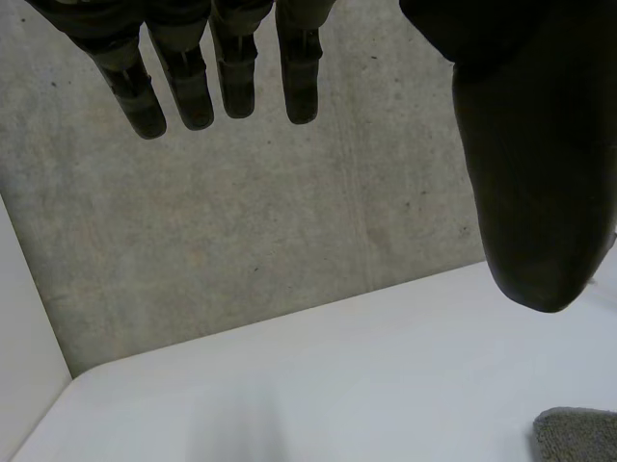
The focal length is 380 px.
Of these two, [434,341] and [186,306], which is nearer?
[434,341]

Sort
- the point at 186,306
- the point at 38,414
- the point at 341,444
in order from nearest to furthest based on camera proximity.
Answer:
the point at 341,444 < the point at 38,414 < the point at 186,306

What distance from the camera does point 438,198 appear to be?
73.4 cm

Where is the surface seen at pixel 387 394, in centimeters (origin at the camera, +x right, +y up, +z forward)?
(10.0, -20.7, 48.6)

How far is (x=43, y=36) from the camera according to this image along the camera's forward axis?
0.56 metres

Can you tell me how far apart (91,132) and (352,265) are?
502 millimetres

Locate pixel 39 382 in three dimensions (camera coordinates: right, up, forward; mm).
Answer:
(-406, -223, 563)

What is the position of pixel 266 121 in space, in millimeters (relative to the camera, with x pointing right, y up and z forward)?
(-73, 193, 648)

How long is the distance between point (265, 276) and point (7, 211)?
0.43 meters

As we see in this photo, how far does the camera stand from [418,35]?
0.67 m

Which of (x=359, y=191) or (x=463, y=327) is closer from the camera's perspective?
(x=463, y=327)

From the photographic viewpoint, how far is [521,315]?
59.9cm

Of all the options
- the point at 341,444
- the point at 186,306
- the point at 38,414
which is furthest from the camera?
the point at 186,306

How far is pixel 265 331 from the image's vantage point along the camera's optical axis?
2.213 ft

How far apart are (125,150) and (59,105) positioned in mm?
115

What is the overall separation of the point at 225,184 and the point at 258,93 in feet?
0.54

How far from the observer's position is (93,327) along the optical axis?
660mm

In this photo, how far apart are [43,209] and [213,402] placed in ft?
1.36

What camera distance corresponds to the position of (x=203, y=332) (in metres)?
0.70

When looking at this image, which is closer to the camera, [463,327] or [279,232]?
[463,327]

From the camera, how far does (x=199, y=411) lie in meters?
0.50

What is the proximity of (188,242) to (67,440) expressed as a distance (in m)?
0.33

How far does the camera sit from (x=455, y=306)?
648 millimetres
